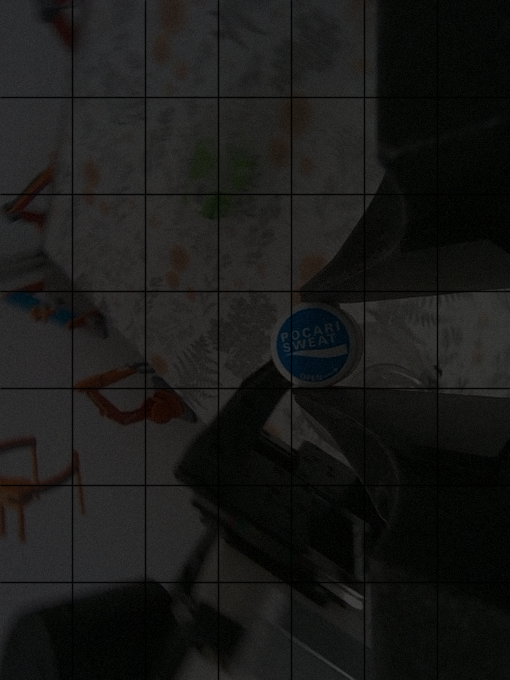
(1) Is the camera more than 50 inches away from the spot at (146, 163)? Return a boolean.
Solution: False
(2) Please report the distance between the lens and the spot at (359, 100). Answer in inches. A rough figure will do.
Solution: 16 inches
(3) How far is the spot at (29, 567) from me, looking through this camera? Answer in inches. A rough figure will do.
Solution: 22 inches
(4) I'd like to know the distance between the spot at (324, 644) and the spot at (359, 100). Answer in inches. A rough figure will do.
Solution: 17 inches
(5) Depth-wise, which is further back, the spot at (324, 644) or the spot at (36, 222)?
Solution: The spot at (36, 222)
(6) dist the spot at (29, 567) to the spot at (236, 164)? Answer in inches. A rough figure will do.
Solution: 23 inches
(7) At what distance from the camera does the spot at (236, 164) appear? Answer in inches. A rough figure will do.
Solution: 18 inches
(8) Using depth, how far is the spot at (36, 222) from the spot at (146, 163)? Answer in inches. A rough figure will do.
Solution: 14 inches
